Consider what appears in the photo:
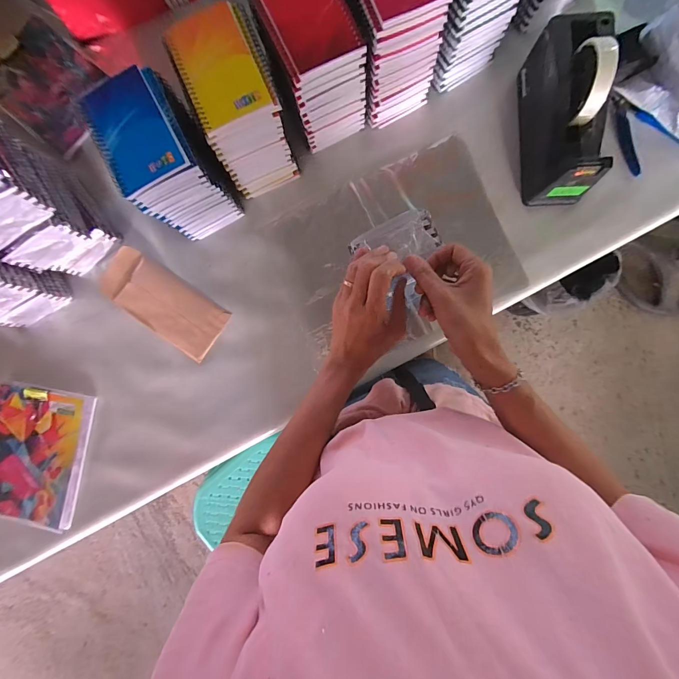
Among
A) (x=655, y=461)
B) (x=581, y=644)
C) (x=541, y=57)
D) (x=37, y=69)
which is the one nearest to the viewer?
(x=581, y=644)

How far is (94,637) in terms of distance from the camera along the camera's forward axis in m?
1.222

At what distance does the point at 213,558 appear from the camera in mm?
295

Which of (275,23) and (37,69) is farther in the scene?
(37,69)

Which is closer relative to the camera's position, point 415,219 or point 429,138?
point 415,219

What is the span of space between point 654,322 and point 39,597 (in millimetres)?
2414

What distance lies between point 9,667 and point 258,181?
6.219ft

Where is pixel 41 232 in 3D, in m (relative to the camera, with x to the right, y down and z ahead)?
(-0.352, -0.126, 0.392)

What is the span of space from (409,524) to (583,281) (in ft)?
3.319

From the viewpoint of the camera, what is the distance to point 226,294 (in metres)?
0.501

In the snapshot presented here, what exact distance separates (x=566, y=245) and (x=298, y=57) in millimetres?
427

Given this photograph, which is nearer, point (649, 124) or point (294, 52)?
point (294, 52)

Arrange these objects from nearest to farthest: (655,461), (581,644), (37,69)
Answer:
(581,644) → (37,69) → (655,461)

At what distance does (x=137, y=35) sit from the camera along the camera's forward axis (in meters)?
0.490

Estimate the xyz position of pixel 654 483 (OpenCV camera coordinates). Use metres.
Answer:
(1.080, 0.495, 1.137)

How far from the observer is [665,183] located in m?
0.462

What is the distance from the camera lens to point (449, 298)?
328 millimetres

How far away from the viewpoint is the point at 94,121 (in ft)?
1.220

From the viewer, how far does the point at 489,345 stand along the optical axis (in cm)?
31.5

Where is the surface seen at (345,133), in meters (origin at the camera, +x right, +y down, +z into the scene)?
(0.009, -0.302, 0.486)

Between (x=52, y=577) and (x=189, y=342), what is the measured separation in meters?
1.343

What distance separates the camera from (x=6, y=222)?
375 mm

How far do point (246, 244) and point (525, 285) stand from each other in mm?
415
